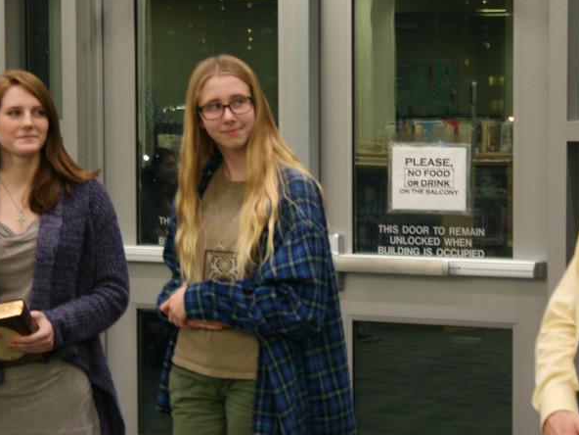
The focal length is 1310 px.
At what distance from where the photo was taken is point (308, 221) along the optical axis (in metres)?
3.29

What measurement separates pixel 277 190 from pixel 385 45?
1749mm

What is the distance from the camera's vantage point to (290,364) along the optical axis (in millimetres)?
3294

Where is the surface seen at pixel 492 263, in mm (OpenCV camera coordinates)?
(735, 165, 4746)

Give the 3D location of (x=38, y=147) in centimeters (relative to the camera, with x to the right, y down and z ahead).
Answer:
(-70, -20, 369)

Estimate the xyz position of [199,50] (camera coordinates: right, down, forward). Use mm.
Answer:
(-359, -662, 5220)

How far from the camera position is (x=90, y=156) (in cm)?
531

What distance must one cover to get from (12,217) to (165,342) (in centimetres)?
177

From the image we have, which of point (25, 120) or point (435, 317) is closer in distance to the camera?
point (25, 120)

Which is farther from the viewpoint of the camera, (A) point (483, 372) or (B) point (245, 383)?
(A) point (483, 372)

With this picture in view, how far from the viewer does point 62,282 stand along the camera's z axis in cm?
364

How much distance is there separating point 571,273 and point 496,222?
2.03m

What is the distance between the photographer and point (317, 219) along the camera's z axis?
10.9 ft

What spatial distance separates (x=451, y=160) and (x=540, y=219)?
396 mm

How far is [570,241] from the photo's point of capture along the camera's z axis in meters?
4.62

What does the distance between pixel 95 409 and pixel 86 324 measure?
0.26 meters

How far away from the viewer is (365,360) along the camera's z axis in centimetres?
504

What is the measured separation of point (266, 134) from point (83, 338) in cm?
78

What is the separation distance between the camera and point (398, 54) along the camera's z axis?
194 inches

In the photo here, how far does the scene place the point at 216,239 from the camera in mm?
3398
